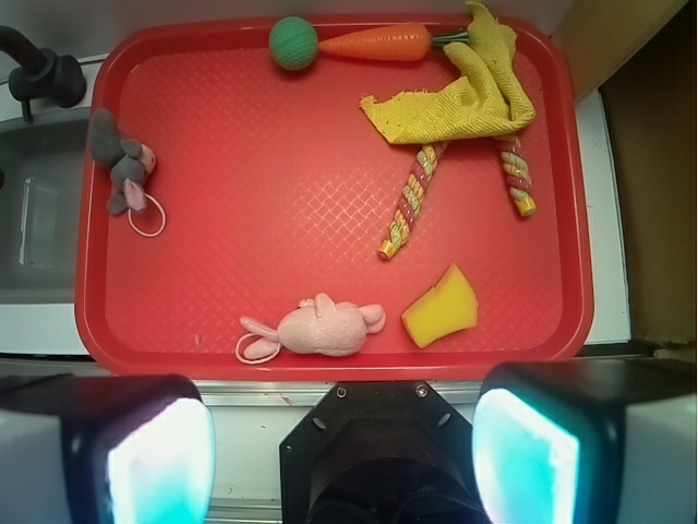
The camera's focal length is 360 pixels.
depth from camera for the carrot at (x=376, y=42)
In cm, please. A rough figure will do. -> Approximately 30 cm
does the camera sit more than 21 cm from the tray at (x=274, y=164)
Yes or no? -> Yes
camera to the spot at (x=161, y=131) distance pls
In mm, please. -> Approximately 317 mm
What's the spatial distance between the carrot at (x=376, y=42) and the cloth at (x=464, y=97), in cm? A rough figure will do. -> Approximately 9 cm
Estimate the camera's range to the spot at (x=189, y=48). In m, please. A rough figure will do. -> Approximately 0.32 m
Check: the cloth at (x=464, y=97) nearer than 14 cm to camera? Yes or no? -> No
